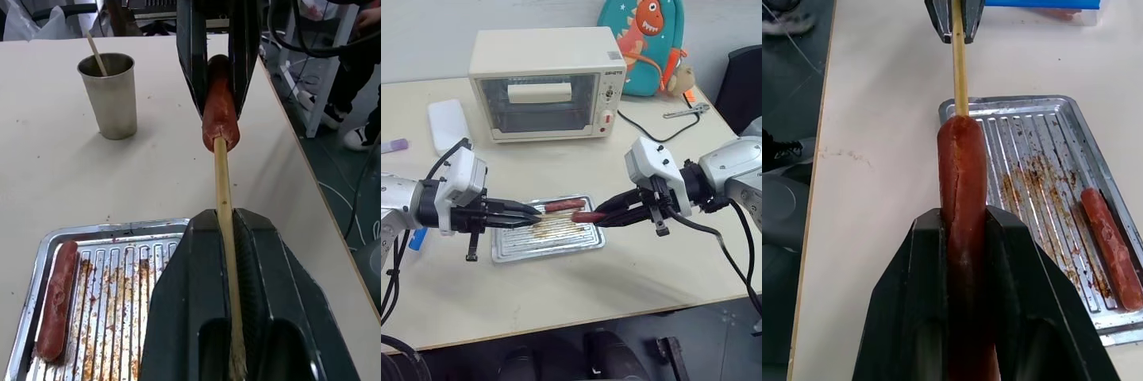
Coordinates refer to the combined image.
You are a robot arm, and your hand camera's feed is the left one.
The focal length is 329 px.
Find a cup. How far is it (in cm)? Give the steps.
Location: (108, 94)
Endpoints: (105, 53), (109, 138)
Span in the image = √((109 − 105)² + (138 − 53)²) = 85 px
Real span ≈ 10.4 cm
Depth = focal length × real span / span in the image = 329 × 10.4 / 85 = 40.3 cm
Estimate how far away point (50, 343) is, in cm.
21.4
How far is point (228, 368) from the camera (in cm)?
6.4
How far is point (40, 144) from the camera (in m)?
0.391
